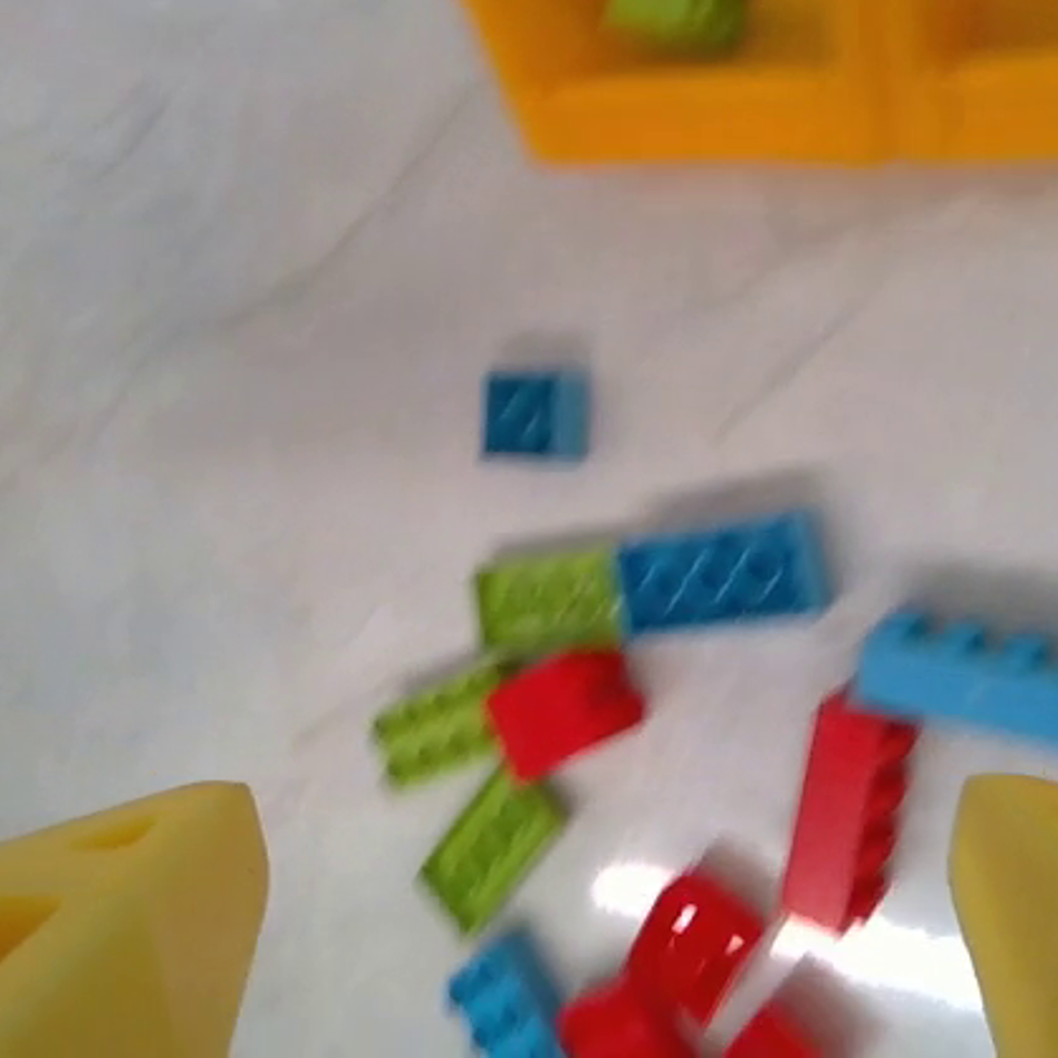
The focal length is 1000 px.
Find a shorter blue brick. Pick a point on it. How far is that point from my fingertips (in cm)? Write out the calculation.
Where the fingertips would meet: at (605, 829), depth: about 9.3 cm
Shorter blue brick: at (536, 412), depth: about 33.8 cm
Ahead = object depth - fingertip depth = 33.8 - 9.3 = 24.5 cm
Right of the fingertips: about -1.9 cm
Down from the fingertips: about -5.0 cm
Straight-line distance = sqrt(ahead^2 + right^2 + down^2) = sqrt(24.5^2 + (-1.9)^2 + (-5.0)^2) = 25.1 cm
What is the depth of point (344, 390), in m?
0.415
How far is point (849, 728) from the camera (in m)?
0.272
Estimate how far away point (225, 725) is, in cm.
45.0
